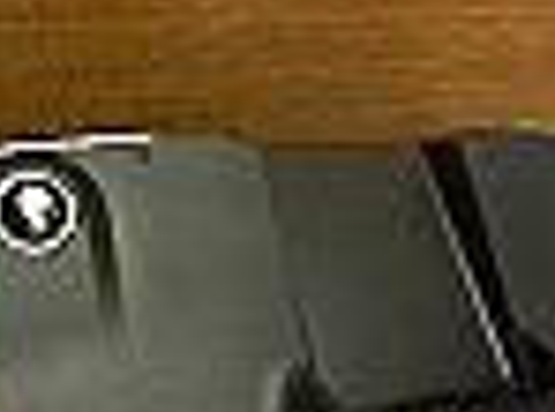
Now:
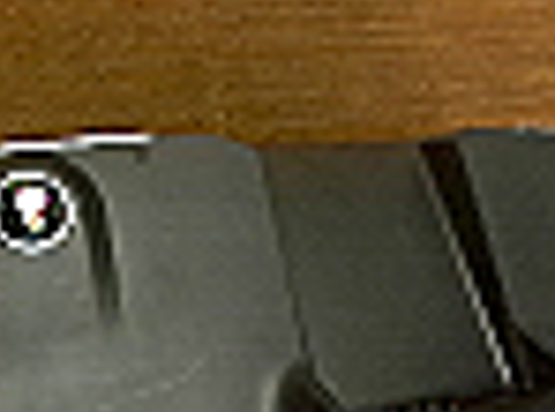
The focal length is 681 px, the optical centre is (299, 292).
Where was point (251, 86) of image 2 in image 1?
[254, 89]
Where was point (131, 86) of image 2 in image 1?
[132, 87]
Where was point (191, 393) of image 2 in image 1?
[192, 392]
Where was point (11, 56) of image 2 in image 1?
[19, 62]
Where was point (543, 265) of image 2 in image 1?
[544, 265]
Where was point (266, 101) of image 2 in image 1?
[267, 102]
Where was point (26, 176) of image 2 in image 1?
[27, 176]
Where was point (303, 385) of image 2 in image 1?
[304, 385]
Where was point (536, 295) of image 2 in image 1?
[537, 295]
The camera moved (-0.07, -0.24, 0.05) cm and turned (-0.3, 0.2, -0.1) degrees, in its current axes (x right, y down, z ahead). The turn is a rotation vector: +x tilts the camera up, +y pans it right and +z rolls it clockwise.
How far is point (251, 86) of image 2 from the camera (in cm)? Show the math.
In image 1: (254, 89)
Lens distortion: small
Corrected for the turn = (254, 89) rotated by (0.3, -0.2, 0.1) degrees = (252, 85)
Shift in x = 252 - 251 = 1 px, too small to triangulate
Depth: about 64.8 cm
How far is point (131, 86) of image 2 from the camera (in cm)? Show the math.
In image 1: (132, 87)
Lens distortion: small
Corrected for the turn = (132, 87) rotated by (0.3, -0.2, 0.1) degrees = (130, 83)
Shift in y = 83 - 86 = -3 px, too small to triangulate
Depth: about 60.2 cm
